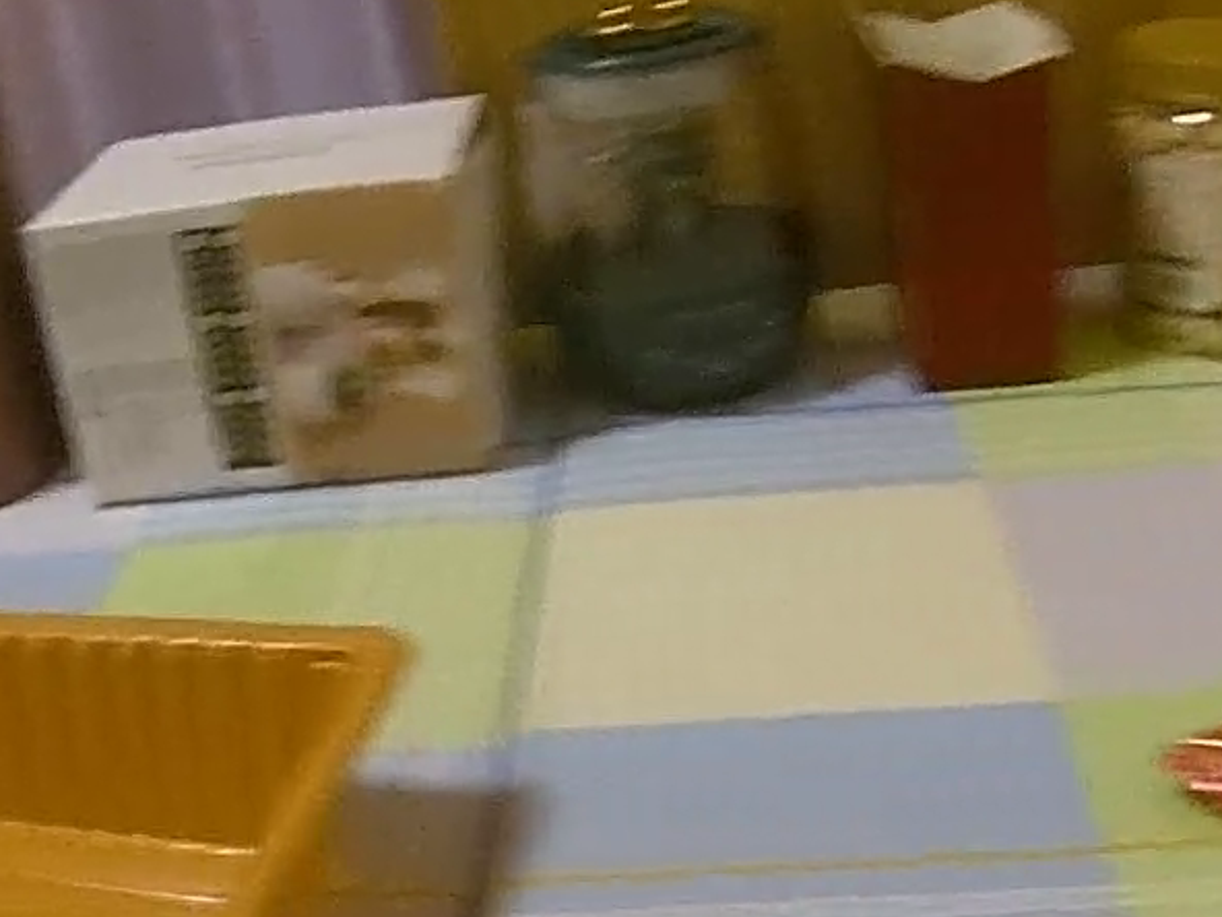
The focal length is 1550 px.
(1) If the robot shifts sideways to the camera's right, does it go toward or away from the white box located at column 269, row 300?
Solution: Away from.
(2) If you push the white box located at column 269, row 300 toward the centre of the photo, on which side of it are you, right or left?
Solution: Left.
